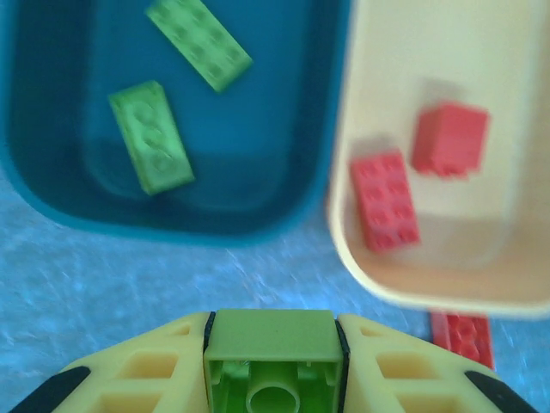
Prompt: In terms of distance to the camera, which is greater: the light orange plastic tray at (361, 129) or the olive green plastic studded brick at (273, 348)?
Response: the light orange plastic tray

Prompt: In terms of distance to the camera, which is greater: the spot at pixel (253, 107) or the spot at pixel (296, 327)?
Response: the spot at pixel (253, 107)

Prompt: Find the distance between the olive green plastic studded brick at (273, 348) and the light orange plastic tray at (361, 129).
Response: 193 mm

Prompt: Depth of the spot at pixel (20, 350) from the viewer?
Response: 229 mm

